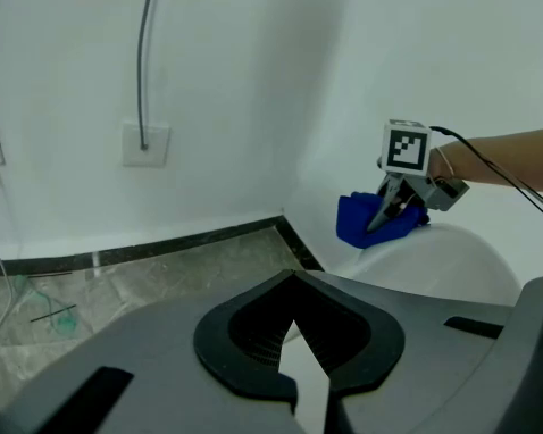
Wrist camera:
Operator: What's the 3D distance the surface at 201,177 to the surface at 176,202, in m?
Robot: Approx. 0.10 m
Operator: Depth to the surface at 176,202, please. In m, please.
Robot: Approx. 0.44 m
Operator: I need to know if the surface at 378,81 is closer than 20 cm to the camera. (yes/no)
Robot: No
